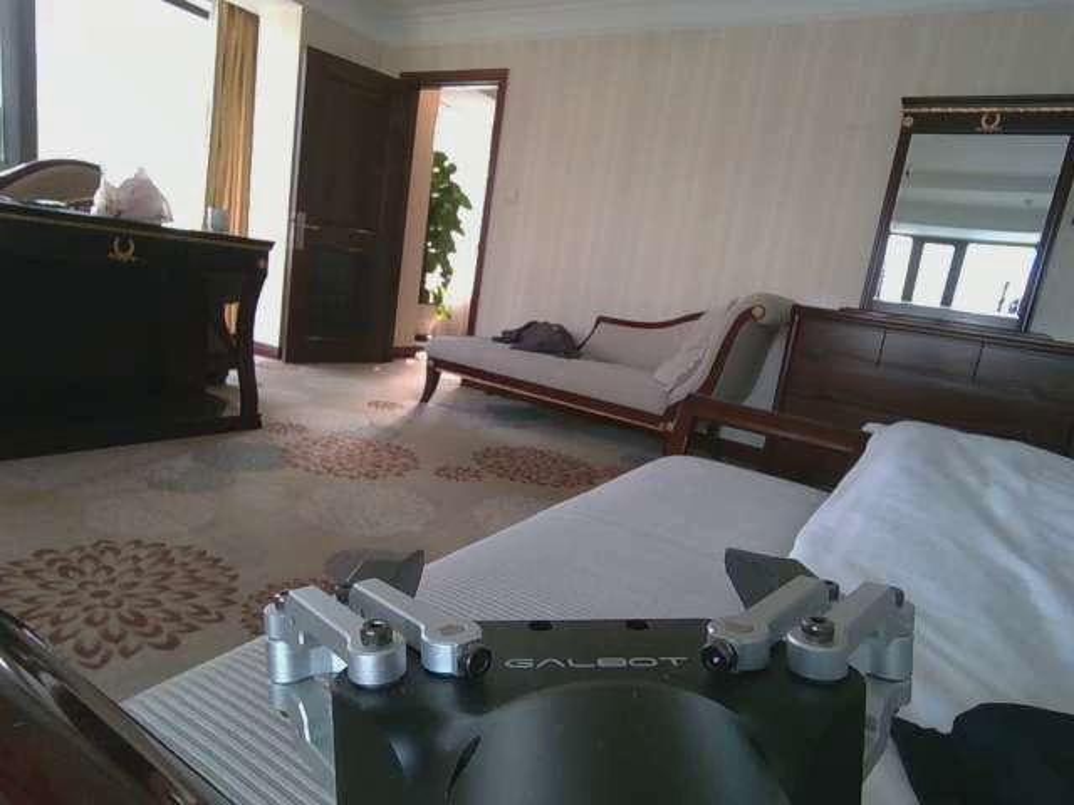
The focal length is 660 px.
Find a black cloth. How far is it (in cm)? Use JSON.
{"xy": [539, 336], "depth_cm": 388.3}
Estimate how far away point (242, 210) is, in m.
4.507
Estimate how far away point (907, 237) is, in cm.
315.5
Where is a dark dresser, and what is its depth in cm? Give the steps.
Pixel: (121, 353)
Opposite edges: (135, 222), (135, 441)
Size in pixels = 441 - 222 = 219 px
Actual size ≈ 80.2 cm
Distance from the camera = focal length × actual size / size in pixels = 660 × 80.2 / 219 = 241.7 cm
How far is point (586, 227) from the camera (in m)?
4.058
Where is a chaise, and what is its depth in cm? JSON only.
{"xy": [635, 369], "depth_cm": 357.0}
